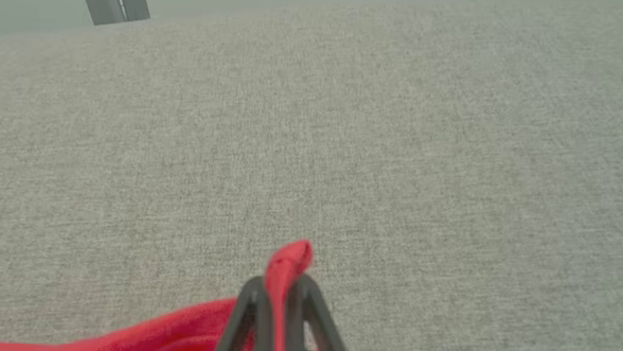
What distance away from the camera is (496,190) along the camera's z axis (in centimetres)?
19.9

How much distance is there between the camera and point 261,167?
21.2cm

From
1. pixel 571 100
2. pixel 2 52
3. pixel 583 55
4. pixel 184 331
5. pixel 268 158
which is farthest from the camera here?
pixel 2 52

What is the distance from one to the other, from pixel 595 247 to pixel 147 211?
0.513ft

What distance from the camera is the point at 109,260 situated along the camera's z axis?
6.90 inches

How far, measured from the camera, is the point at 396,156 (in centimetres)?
21.5

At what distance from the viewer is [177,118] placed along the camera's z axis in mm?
241

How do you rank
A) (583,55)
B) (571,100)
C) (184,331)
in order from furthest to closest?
(583,55)
(571,100)
(184,331)

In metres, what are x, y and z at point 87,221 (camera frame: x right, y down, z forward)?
(-0.084, 0.017, 0.189)

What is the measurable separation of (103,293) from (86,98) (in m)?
0.130

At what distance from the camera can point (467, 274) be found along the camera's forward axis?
169mm

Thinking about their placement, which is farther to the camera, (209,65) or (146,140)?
(209,65)

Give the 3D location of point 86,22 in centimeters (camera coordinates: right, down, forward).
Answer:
(-27.1, -18.4, 63.2)

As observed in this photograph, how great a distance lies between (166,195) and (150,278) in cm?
4.1

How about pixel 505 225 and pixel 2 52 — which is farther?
pixel 2 52

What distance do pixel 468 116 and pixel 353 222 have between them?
0.273ft

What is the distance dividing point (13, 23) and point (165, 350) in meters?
0.631

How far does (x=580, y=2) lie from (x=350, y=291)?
261 mm

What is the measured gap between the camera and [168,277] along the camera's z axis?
0.169 meters

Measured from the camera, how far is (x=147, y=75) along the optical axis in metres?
0.276

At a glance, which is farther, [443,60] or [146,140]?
[443,60]

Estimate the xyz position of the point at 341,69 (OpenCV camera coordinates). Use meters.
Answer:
(0.015, -0.052, 0.274)

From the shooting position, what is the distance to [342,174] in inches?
8.15
